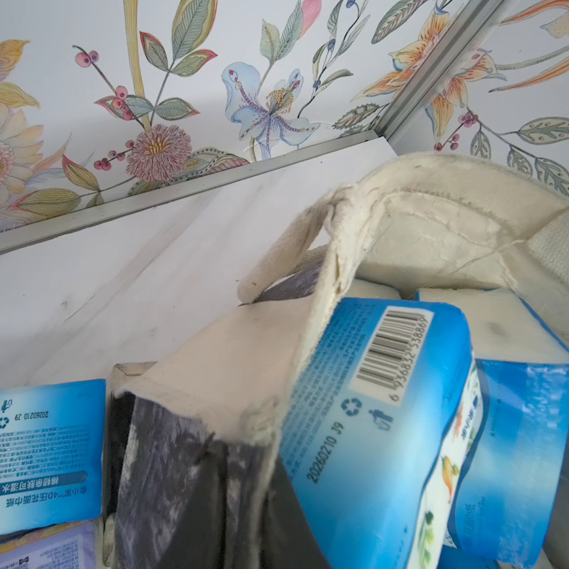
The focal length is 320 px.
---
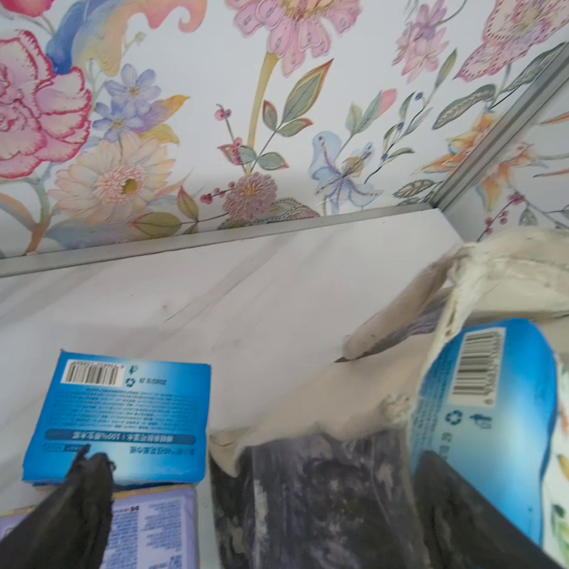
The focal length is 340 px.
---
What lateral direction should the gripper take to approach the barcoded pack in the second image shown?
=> Left.
